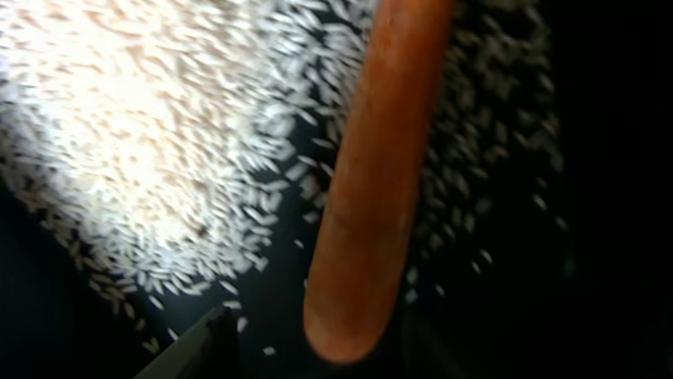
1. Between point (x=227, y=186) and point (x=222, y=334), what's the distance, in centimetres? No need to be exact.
roughly 5 centimetres
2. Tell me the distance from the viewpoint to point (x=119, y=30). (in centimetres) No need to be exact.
roughly 10 centimetres
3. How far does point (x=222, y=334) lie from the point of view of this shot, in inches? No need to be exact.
roughly 3 inches
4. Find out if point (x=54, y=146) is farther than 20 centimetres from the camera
no
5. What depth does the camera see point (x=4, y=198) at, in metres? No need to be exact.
roughly 0.11 metres
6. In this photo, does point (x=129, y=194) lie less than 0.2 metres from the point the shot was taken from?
yes
